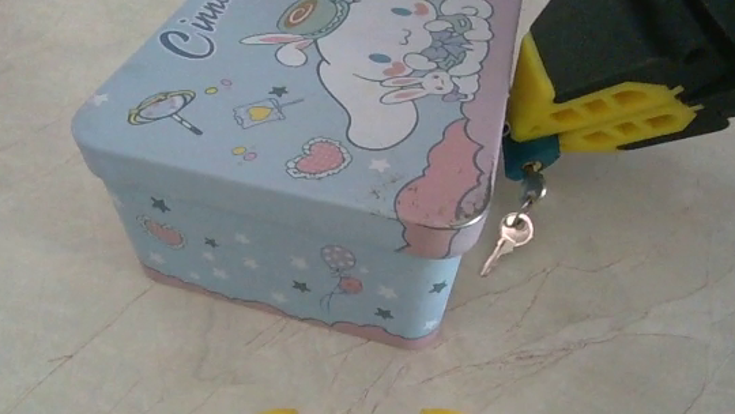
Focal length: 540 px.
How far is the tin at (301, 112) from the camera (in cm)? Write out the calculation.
Actual span ≈ 12.7 cm
Opposite edges: (122, 67), (498, 162)
Apparent span = √((498 - 122)² + (162 - 67)²) = 388 px
Depth = focal length × actual span / apparent span = 540 × 12.7 / 388 = 17.7 cm
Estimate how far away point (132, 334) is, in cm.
20.0
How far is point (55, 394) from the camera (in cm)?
18.4
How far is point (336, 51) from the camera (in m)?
0.191
